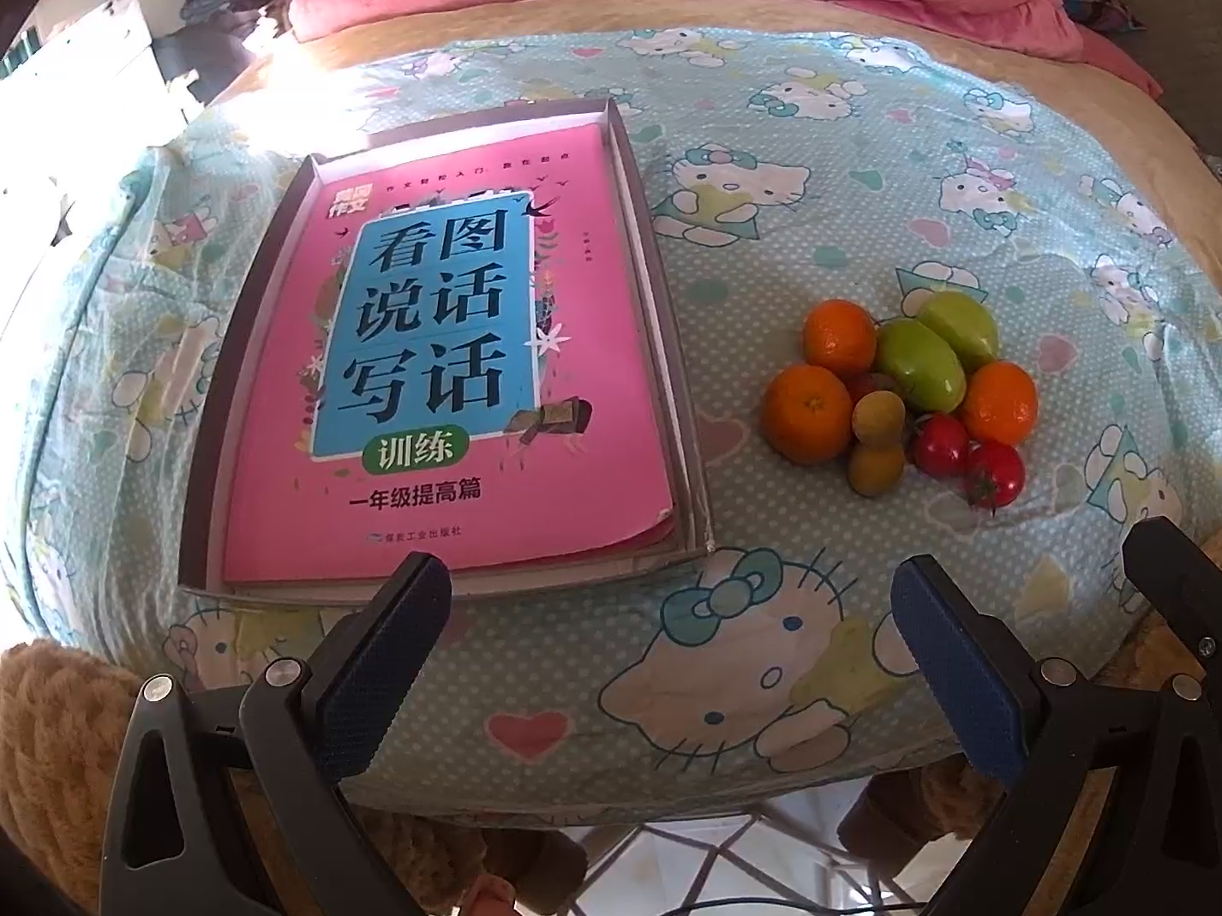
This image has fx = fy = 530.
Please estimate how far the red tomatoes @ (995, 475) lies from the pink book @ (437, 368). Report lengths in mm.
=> 257 millimetres
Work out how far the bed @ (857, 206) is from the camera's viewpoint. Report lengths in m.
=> 0.321 metres
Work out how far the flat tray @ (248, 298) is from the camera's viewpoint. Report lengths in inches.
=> 8.6 inches
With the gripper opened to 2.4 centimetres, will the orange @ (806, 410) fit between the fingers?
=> no
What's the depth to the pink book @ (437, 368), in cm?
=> 22.7 centimetres
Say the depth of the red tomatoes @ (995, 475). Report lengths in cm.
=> 20.1 centimetres
